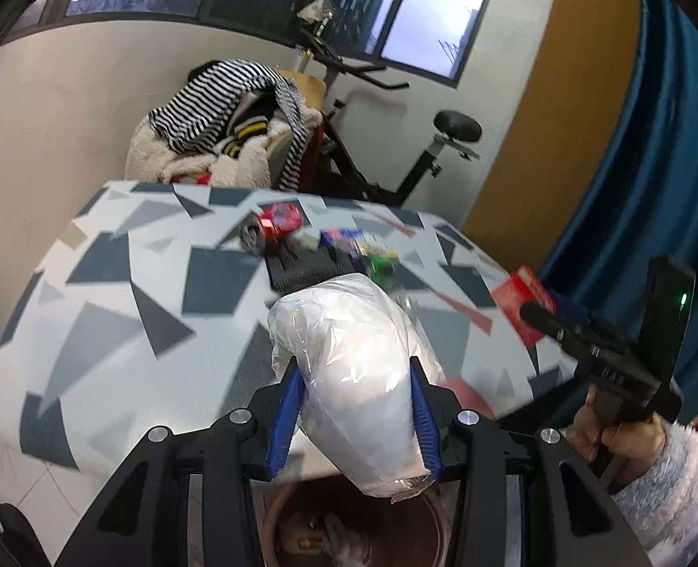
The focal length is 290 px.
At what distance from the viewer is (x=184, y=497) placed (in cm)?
5.3

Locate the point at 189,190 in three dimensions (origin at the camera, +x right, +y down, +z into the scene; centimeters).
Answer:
(-34.9, -20.5, 53.5)

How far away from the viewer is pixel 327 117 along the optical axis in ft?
3.707

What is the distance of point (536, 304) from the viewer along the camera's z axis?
18.0 centimetres

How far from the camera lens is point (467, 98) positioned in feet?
3.531

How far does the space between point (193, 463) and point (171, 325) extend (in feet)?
0.843

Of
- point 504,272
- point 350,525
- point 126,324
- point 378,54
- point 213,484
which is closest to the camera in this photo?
point 213,484

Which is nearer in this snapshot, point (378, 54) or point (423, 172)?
point (423, 172)

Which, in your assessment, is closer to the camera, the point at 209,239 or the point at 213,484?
the point at 213,484

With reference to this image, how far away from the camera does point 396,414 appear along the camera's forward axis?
0.331 ft

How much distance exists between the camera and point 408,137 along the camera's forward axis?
1283mm

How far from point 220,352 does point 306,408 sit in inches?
7.63

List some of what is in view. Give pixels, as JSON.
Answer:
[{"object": "brown round bin", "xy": [430, 538]}]

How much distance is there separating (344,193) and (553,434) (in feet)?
3.916

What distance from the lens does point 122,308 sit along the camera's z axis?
0.257 meters

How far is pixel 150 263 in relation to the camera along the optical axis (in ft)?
1.082

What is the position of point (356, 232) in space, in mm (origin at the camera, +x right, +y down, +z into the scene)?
(12, -84, 471)

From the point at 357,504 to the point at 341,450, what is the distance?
0.490 m
